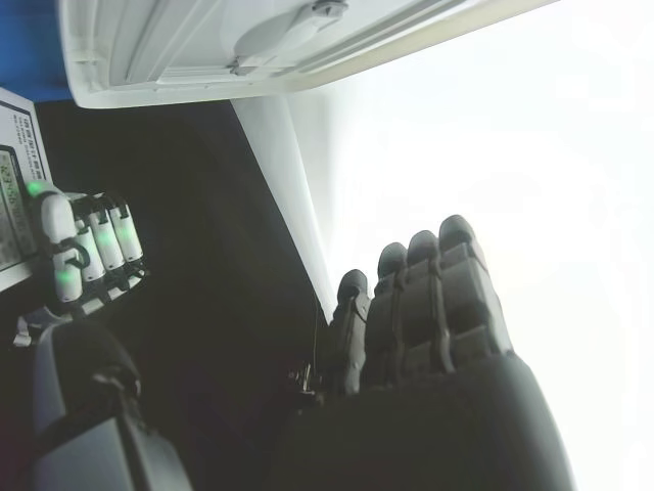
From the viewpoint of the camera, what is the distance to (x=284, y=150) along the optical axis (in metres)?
0.458

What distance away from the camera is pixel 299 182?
479 mm

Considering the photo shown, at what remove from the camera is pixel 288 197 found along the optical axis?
490mm

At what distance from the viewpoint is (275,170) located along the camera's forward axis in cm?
47.1

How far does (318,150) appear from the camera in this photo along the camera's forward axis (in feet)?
1.448

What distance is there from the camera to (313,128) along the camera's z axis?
429 millimetres

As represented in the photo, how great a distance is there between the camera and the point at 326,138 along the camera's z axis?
425 mm

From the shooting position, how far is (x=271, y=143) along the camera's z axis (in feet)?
1.490

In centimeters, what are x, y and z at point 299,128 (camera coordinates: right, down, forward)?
(-6.6, -16.5, 43.8)

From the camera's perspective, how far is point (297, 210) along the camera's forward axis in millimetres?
498
